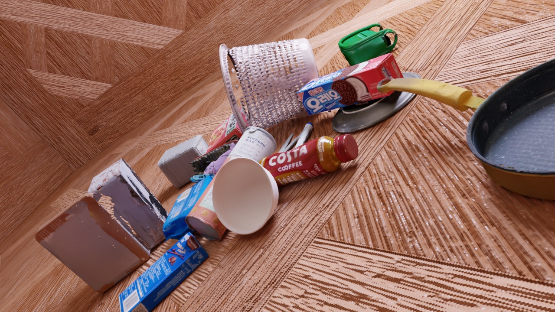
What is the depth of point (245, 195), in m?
0.601
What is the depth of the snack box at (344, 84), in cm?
73.3
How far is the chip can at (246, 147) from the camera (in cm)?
71.4
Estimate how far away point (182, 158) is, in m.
1.001
